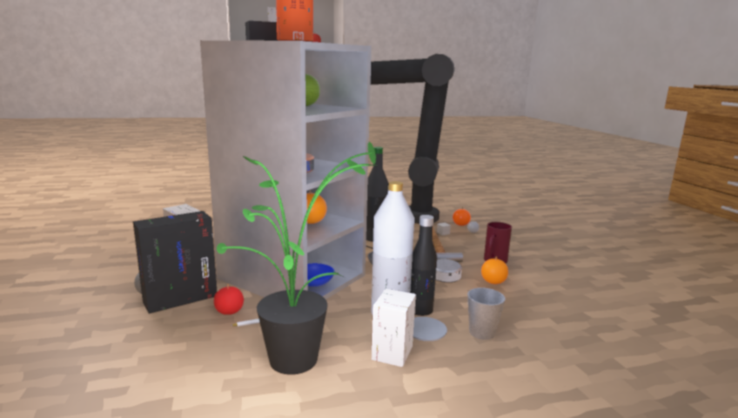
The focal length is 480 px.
The segment joining the box at column 392, row 326 and pixel column 252, row 396 has a length of 277 millimetres.
The camera sees the box at column 392, row 326 at a depth of 911 millimetres.
The distance separating the coaster at column 428, row 329 and pixel column 480, row 335 is roughly 111 millimetres.
The depth of pixel column 298, row 349 is 873 millimetres.
